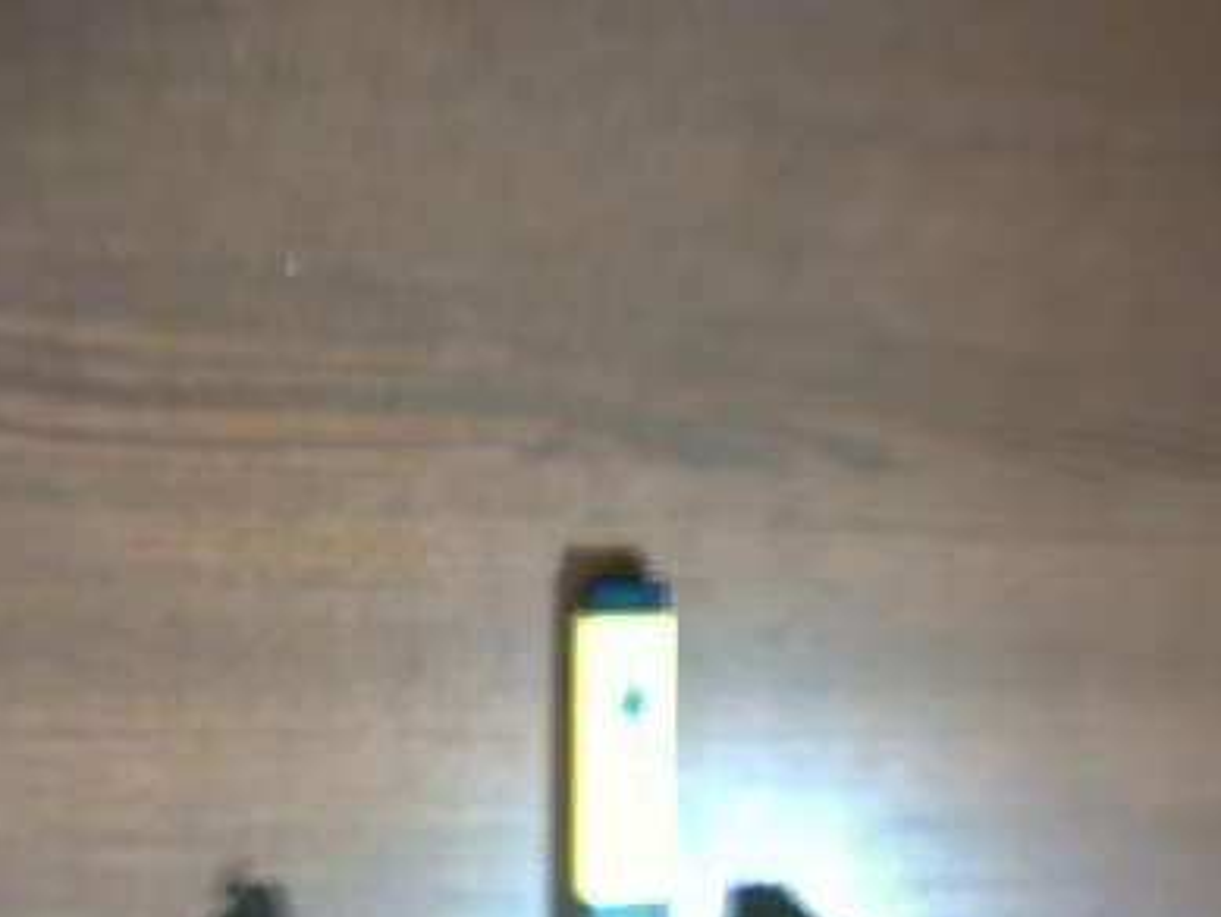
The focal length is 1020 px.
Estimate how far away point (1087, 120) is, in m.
0.282
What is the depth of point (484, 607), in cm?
26.4
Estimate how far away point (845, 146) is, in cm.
27.0
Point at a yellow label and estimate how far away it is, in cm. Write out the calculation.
Pixel: (623, 645)
Edges: (623, 613), (623, 902)
Apparent span = 902 - 613 = 289 px
Actual span: about 7.5 cm
Distance from the camera = focal length * actual span / apparent span = 1020 * 7.5 / 289 = 26.5 cm
